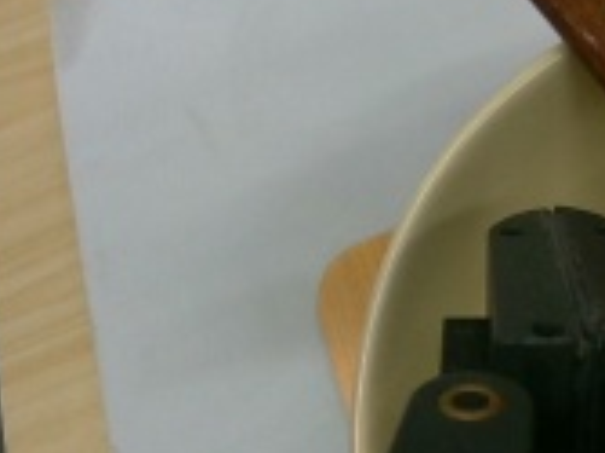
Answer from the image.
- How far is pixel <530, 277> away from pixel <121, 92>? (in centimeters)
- 17 centimeters.
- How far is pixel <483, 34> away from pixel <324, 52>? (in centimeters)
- 4 centimeters.
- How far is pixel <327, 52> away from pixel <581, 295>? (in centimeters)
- 14 centimeters.
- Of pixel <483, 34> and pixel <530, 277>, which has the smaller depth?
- Pixel <530, 277>.
